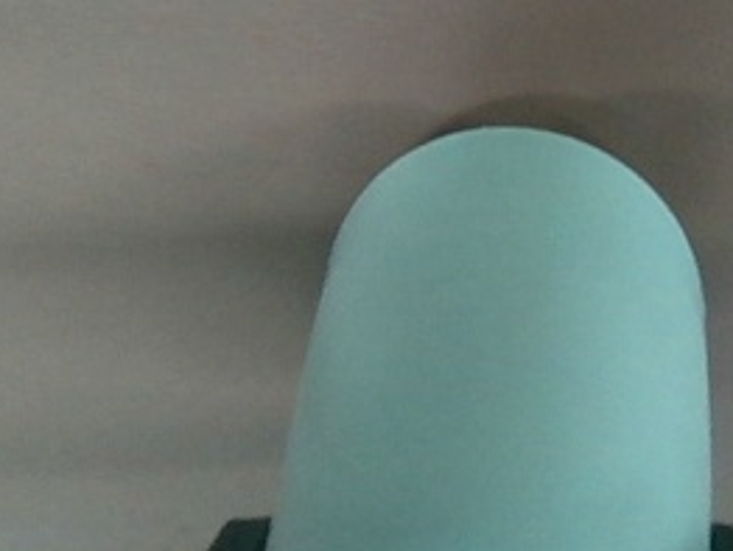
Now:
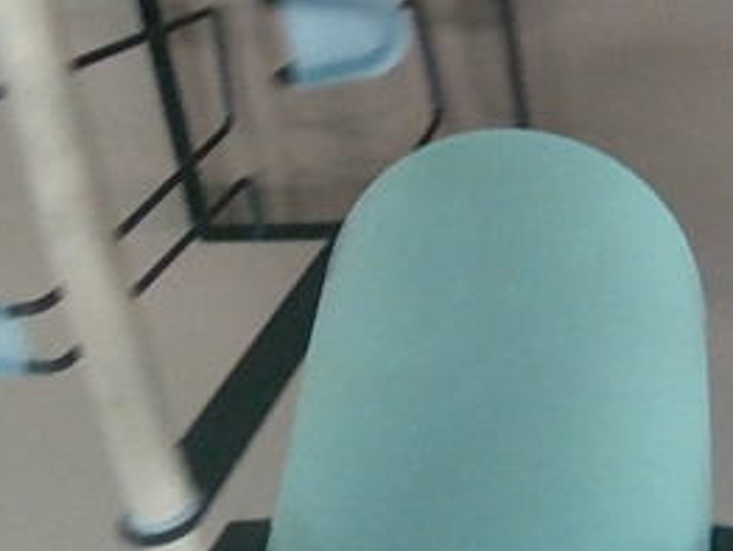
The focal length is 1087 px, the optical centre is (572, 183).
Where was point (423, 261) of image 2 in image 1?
moved
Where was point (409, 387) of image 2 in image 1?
moved
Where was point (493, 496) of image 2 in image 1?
moved
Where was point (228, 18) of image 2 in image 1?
out of view
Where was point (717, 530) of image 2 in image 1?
on the gripper
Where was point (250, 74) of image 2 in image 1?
out of view
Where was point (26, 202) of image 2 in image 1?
out of view
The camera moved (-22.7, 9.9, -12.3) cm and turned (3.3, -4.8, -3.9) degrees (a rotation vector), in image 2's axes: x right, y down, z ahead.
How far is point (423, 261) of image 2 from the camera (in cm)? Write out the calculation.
Same point in image 1: it moved, so can't triangulate
Estimated depth ≈ 16.2 cm
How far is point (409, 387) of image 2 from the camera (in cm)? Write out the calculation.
Same point in image 1: it moved, so can't triangulate
Estimated depth ≈ 14.2 cm
